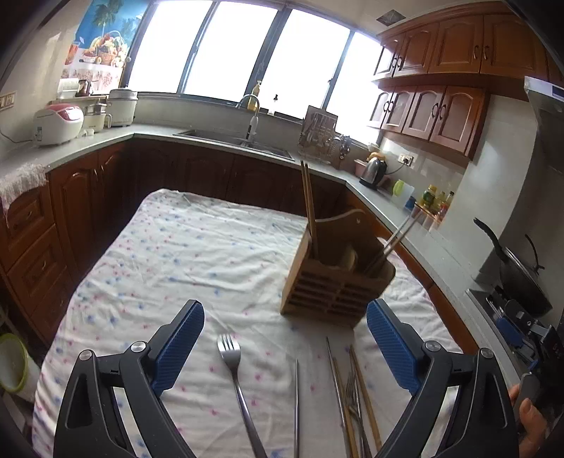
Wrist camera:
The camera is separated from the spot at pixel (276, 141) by 166.3 cm.
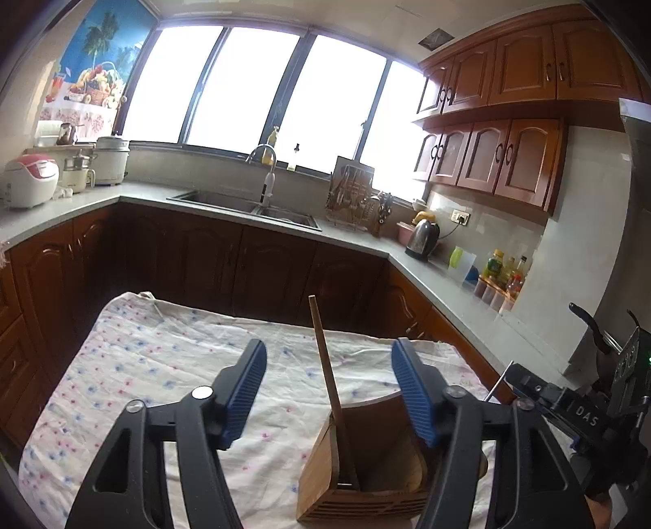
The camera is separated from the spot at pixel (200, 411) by 6.2 cm.
